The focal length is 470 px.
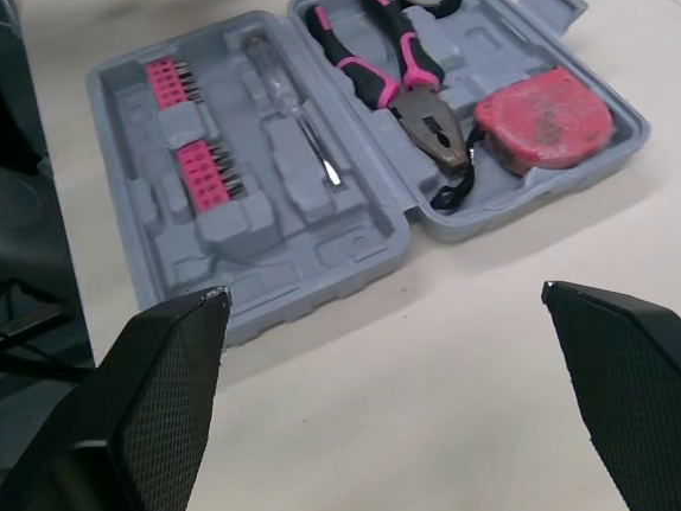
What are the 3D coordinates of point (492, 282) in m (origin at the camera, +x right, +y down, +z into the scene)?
(0.067, 0.012, 0.205)

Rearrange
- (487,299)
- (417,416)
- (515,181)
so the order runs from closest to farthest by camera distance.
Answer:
(417,416)
(487,299)
(515,181)

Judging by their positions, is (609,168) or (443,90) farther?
(443,90)

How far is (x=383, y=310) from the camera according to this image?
0.20 metres

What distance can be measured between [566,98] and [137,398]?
23.9cm

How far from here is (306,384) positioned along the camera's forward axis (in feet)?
0.62

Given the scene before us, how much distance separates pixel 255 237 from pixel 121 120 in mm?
126

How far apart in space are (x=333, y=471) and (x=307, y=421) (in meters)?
0.02

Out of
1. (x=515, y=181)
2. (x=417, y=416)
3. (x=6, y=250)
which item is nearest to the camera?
(x=417, y=416)

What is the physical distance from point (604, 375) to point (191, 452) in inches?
2.79

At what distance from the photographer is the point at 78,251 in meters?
0.23

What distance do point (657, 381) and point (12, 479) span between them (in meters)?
0.08

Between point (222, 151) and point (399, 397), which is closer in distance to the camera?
point (399, 397)

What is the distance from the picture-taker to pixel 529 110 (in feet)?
0.75

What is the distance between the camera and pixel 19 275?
1.182 feet

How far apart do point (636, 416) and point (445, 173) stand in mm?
168

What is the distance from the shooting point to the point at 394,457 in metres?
0.17

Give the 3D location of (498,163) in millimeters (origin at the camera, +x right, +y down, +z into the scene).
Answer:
(78, -45, 228)

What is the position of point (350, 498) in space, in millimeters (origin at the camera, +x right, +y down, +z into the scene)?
(4, 89, 170)

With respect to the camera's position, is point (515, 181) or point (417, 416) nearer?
point (417, 416)

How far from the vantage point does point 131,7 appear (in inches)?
13.49

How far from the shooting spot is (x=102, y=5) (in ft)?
1.14

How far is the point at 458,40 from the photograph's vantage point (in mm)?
277
